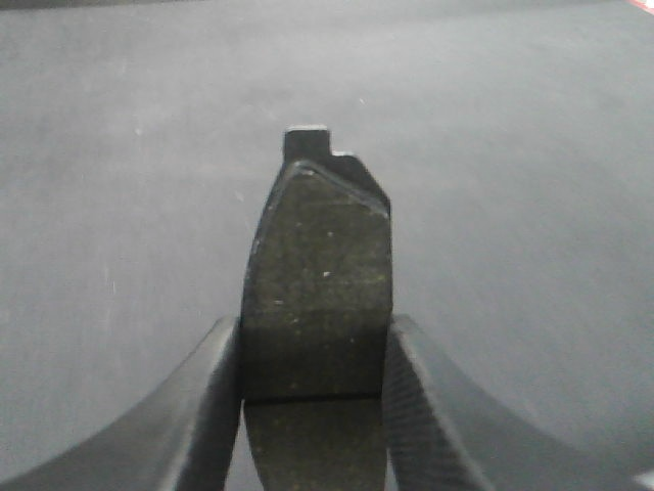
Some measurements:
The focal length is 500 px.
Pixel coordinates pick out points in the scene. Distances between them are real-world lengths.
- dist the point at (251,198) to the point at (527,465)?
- approx 0.445 metres
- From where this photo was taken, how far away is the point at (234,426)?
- The depth is 0.112 metres.
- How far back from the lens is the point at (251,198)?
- Around 0.498 metres.
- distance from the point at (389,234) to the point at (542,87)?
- Roughly 0.655 metres.
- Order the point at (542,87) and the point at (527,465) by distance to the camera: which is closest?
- The point at (527,465) is nearer.
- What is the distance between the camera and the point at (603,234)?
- Estimated at 0.465 metres.
